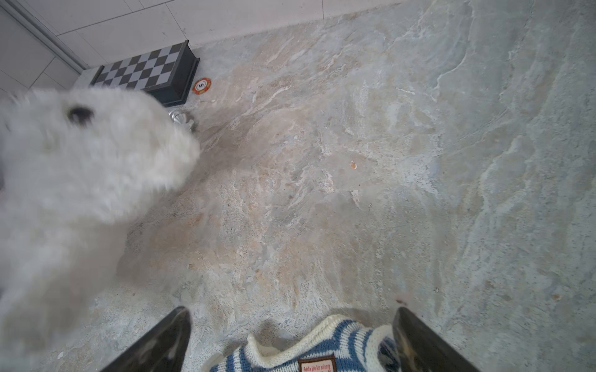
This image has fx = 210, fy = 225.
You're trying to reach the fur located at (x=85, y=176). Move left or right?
Left.
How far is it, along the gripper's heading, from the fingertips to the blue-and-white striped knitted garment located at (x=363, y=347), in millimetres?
35 millimetres.
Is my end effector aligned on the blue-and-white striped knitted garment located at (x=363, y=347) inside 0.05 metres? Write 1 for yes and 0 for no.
0
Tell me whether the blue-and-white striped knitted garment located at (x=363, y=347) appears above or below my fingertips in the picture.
Below.
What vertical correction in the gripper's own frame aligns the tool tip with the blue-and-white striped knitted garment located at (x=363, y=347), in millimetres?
Down 82 millimetres.
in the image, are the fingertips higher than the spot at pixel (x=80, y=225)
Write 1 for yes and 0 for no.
0.
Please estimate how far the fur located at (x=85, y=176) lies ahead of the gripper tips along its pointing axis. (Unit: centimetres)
7.6 centimetres.
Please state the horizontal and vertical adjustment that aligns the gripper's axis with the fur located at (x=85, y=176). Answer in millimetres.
Left 136 millimetres, up 37 millimetres.
